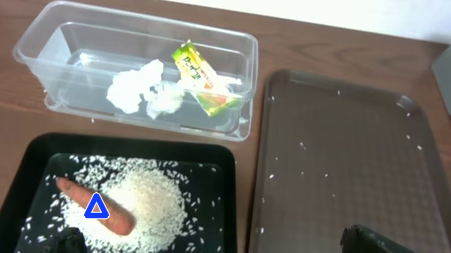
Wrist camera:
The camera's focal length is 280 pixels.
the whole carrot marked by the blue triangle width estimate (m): 0.027
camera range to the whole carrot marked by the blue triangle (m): 0.340
